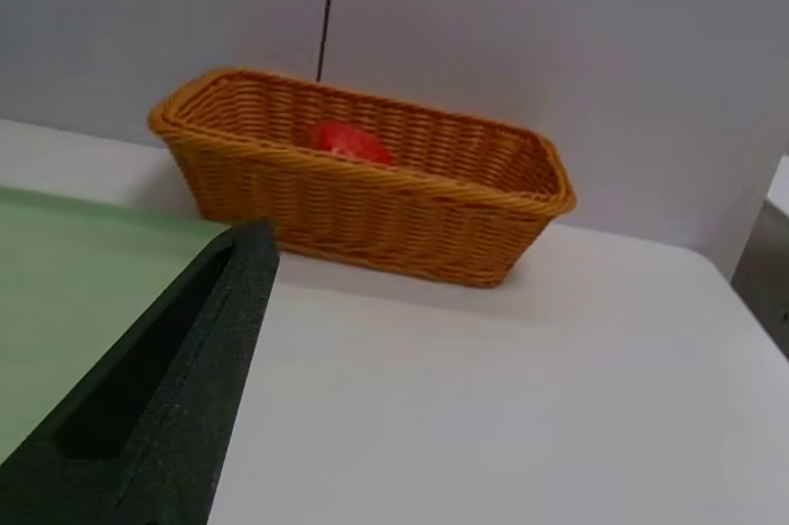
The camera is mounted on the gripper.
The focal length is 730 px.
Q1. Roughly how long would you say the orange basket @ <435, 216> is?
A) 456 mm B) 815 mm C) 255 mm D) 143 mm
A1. C)

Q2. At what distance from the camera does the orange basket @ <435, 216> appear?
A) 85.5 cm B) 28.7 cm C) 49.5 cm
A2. C)

